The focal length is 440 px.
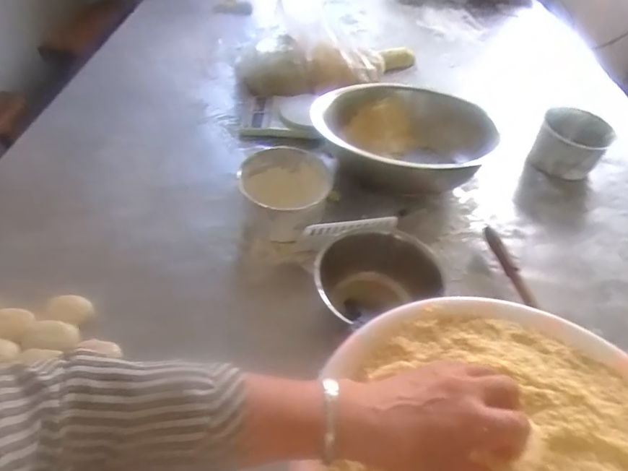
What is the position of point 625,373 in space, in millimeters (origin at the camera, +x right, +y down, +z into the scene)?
(333, 147, 473)

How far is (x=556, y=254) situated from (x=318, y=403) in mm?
620

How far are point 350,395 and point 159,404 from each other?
0.465ft

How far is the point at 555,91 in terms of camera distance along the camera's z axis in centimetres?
164.1

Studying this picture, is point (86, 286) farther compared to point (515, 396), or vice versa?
point (86, 286)

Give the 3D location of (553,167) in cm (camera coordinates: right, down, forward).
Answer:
(48.8, -13.8, 90.1)

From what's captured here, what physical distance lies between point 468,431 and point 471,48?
4.693 ft

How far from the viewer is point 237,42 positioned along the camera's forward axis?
4.039 ft

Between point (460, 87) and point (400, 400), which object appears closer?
point (400, 400)

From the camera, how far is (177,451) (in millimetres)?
310

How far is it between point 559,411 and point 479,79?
54.17 inches

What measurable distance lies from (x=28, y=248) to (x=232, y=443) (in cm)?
55.4

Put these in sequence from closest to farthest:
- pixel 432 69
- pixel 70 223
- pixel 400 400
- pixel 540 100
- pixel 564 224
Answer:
pixel 400 400 → pixel 70 223 → pixel 564 224 → pixel 432 69 → pixel 540 100

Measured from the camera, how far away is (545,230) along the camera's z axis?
82.0 centimetres

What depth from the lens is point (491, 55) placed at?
4.909 feet

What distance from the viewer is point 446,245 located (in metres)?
0.749

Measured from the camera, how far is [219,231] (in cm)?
73.5

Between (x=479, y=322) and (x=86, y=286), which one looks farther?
(x=86, y=286)

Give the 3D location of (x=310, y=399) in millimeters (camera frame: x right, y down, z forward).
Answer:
(-3, 123, 331)

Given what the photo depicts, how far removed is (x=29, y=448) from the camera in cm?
26.6

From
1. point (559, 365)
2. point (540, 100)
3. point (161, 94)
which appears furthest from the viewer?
point (540, 100)

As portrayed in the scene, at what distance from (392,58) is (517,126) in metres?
0.817

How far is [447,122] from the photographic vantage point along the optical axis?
2.936 feet
